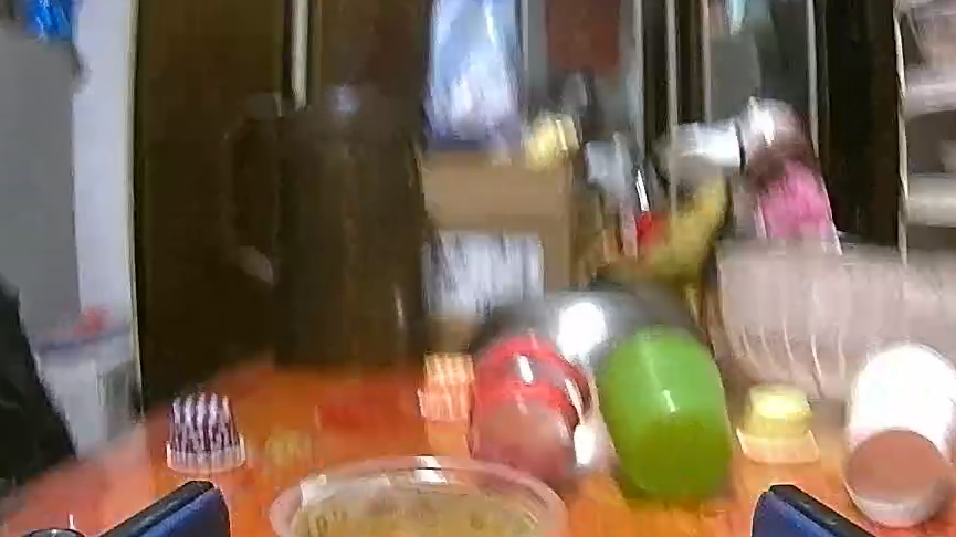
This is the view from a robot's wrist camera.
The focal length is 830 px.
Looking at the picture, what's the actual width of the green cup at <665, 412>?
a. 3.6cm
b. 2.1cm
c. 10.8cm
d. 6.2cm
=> d. 6.2cm
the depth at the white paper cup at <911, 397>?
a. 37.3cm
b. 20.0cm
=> a. 37.3cm
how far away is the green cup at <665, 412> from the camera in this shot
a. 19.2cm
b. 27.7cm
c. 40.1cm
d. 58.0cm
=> c. 40.1cm
